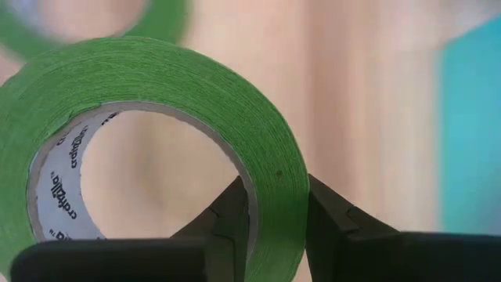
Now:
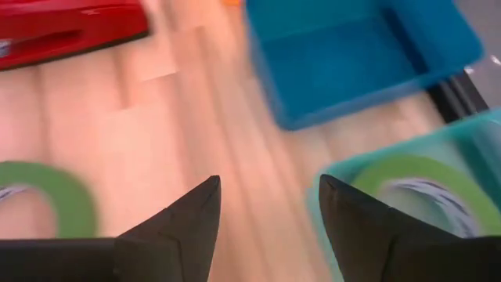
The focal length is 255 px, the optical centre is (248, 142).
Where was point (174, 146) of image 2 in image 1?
out of view
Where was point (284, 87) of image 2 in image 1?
out of view
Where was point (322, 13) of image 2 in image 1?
out of view
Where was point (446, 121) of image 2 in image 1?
out of view
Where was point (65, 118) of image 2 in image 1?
out of view
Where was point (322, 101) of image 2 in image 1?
out of view
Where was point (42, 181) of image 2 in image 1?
out of view
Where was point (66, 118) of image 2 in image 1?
out of view
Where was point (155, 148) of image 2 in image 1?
out of view
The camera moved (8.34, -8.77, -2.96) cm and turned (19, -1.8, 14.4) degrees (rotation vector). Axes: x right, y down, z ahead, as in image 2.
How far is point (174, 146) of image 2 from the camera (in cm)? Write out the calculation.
Same point in image 1: out of view, so can't triangulate
Depth by eye ≈ 24.7 cm
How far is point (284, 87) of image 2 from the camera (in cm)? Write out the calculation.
Same point in image 1: out of view, so can't triangulate
Depth by eye ≈ 27.1 cm
